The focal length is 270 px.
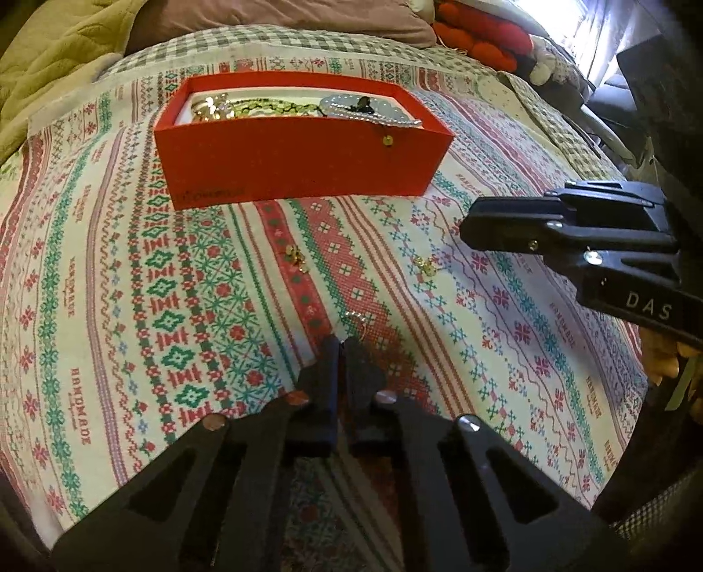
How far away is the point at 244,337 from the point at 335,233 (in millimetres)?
75

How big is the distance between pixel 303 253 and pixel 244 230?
0.035 metres

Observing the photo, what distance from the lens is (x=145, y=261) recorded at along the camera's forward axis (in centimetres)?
11.5

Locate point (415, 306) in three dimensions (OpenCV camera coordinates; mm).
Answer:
(40, 15, 139)

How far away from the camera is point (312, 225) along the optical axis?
150 mm

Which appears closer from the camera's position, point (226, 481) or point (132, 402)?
point (226, 481)

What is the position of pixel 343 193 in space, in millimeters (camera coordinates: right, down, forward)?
(2, -54, 170)

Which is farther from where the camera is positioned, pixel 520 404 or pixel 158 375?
pixel 520 404

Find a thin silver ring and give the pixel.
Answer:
[357, 316]

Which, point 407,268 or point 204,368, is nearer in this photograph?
point 204,368

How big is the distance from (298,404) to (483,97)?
589 millimetres

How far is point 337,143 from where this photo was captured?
13.5cm

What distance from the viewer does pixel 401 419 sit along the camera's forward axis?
6.9cm

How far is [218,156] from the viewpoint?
120mm

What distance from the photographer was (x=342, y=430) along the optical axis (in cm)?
10.0

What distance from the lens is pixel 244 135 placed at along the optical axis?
4.54 inches

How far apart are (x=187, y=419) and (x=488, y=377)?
146 mm

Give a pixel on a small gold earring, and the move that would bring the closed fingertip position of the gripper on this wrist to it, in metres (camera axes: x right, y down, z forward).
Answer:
(295, 256), offset (-0.022, -0.045, 0.007)

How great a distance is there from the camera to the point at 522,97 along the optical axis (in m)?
0.389
